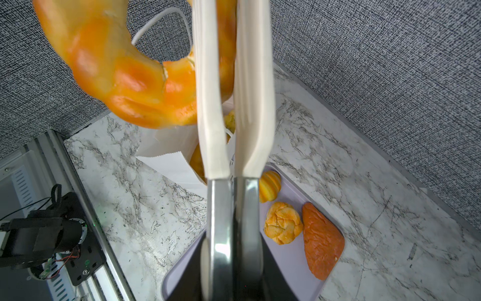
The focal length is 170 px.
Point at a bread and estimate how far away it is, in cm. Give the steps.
Position in the image: (323, 236)
Endpoints: (304, 242), (343, 239)
Apparent span = sqrt((343 - 304)**2 + (242 - 239)**2) = 39 px
Real span ~ 8.8 cm
Depth = focal length * real span / apparent span = 170 * 8.8 / 39 = 38.4 cm
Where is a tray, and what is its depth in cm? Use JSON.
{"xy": [306, 285], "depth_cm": 37.7}
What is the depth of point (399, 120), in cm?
44.6
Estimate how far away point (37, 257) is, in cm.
30.6
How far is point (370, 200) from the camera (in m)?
0.45
